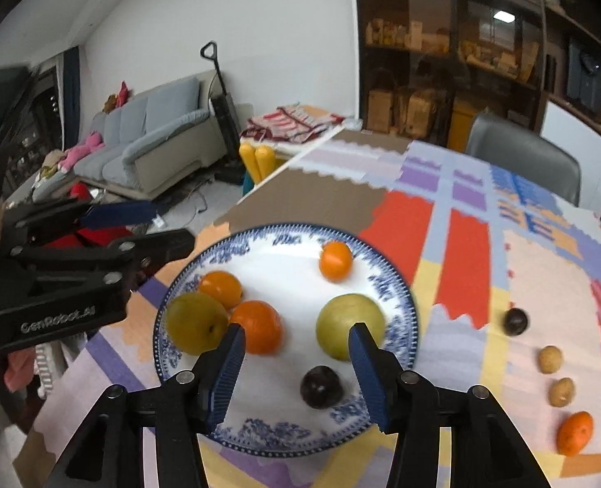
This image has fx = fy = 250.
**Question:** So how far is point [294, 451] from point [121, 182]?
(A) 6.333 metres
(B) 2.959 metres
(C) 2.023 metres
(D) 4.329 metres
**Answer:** (C)

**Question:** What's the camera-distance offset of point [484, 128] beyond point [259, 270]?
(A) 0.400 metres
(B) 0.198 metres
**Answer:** (B)

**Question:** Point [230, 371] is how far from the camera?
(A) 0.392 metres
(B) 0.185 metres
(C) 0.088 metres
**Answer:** (C)

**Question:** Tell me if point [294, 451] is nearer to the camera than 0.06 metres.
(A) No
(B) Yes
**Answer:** (A)

